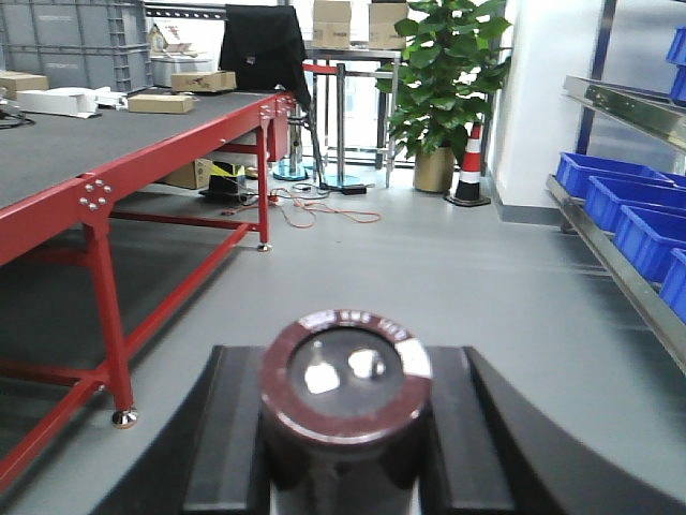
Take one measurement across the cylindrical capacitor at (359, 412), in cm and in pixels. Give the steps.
True size ≈ 2.6 cm
Edge pixels: (263, 412), (426, 412)
Apparent size = 426 - 263 = 163 px
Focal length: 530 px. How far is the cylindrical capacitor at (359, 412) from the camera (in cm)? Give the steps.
Distance from the camera = focal length * true size / apparent size = 530 * 2.6 / 163 = 8.5 cm
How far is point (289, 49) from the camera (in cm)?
267.5
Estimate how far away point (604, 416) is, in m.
1.68
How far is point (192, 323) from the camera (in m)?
2.17
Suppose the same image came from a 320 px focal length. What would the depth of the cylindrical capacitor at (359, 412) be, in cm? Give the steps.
Distance from the camera = focal length * true size / apparent size = 320 * 2.6 / 163 = 5.1 cm
